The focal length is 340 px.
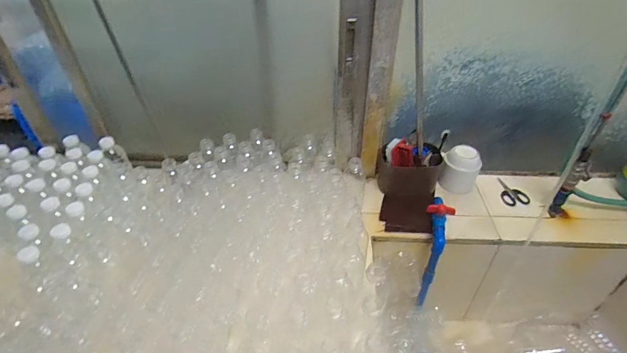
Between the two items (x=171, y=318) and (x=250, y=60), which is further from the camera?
(x=250, y=60)

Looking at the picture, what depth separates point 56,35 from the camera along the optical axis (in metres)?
0.831

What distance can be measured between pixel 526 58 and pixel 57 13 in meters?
1.121

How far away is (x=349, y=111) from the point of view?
908 mm

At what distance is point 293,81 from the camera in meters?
0.890

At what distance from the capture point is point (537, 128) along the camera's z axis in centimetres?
100.8

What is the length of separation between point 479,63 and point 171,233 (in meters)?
0.799

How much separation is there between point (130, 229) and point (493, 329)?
1.090 m

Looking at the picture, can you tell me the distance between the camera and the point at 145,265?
1.971ft

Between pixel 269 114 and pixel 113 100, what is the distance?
43.3cm

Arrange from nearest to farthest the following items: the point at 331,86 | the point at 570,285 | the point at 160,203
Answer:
the point at 160,203
the point at 331,86
the point at 570,285

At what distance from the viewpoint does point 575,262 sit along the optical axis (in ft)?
3.262

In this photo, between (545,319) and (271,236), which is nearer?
(271,236)

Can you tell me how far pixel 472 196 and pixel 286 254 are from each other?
63.6cm

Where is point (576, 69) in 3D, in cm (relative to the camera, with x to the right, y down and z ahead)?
(62.6, -25.4, 80.7)

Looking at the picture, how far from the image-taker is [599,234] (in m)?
0.920

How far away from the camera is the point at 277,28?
2.664 feet

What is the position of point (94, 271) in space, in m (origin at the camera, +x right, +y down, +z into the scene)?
(-0.379, 0.164, 0.586)

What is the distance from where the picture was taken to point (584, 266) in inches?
38.89

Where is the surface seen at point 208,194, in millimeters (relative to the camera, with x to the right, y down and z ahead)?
(-231, 40, 745)

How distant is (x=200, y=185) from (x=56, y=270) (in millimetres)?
296

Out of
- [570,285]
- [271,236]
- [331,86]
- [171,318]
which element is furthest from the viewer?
[570,285]

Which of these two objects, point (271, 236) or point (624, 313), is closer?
point (271, 236)
